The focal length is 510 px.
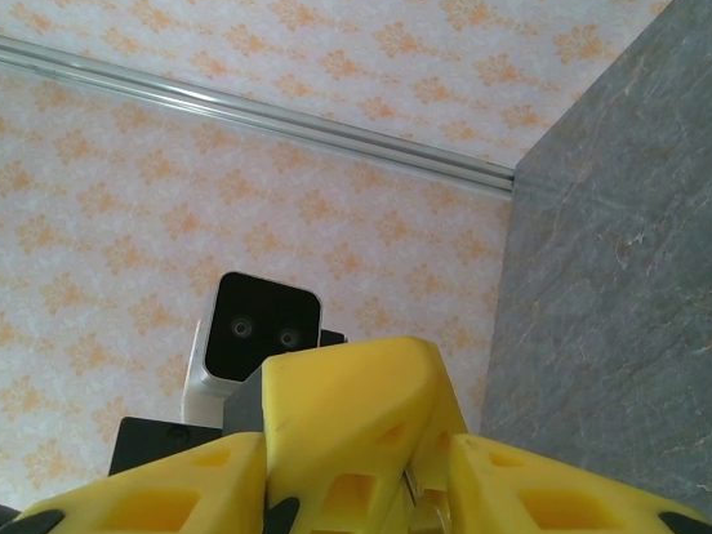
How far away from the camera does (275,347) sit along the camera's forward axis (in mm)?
184

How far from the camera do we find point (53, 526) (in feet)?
0.202

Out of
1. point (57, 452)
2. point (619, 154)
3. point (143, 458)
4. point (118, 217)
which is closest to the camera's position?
point (143, 458)

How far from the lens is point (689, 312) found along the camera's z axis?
326 mm

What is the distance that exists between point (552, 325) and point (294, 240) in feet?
1.279

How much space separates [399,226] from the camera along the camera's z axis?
2.540ft

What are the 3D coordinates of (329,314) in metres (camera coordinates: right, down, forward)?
(-0.038, 0.068, 0.728)

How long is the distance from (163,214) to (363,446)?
71.0 centimetres

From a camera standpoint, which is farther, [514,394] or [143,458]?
[514,394]

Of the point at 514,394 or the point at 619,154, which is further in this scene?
the point at 514,394

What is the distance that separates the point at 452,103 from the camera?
0.670 metres

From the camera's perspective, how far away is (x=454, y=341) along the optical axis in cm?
73.7

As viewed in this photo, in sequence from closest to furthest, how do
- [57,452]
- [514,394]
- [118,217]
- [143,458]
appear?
[143,458] < [514,394] < [57,452] < [118,217]

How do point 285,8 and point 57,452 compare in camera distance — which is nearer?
point 285,8

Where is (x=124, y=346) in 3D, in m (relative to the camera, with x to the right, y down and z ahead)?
(-0.314, 0.108, 0.683)

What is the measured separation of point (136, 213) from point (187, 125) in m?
0.158

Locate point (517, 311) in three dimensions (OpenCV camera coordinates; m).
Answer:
(0.196, 0.054, 0.609)

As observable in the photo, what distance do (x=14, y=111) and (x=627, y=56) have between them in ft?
2.678

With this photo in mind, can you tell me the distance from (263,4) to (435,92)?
0.236 meters

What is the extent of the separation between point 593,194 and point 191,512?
505 mm

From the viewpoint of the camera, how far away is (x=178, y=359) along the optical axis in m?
0.687

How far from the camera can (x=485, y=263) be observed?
774mm

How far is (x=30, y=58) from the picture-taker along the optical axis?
29.40 inches
